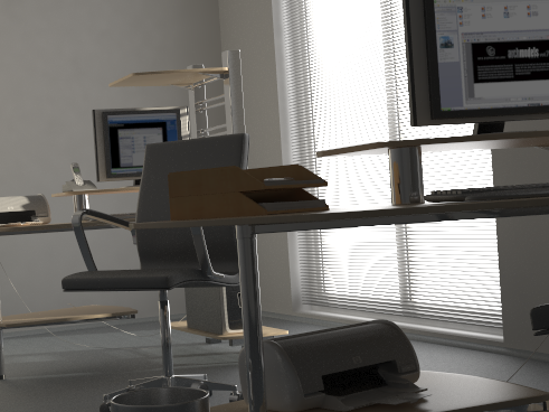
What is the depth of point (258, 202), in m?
2.34
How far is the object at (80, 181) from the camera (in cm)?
512.9
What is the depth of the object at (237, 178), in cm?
237.2
